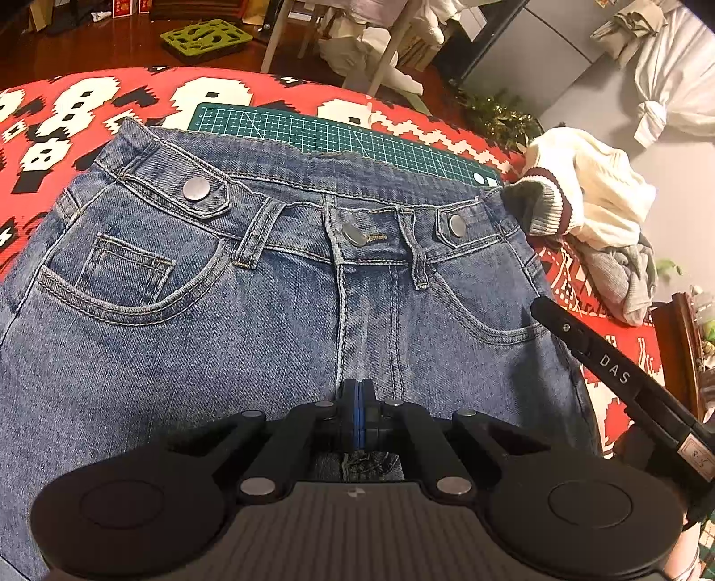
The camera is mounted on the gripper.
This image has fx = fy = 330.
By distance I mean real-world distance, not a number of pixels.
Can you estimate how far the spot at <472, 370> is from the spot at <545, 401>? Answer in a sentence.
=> The estimated distance from the spot at <472, 370> to the spot at <545, 401> is 7.9 cm.
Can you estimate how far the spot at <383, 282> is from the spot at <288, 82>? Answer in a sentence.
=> The estimated distance from the spot at <383, 282> to the spot at <288, 82> is 22.1 cm.
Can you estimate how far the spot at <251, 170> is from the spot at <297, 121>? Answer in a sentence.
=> The estimated distance from the spot at <251, 170> to the spot at <297, 121> is 7.8 cm.
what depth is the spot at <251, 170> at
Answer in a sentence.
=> Relative to the camera, the spot at <251, 170> sits at a depth of 19.3 cm.
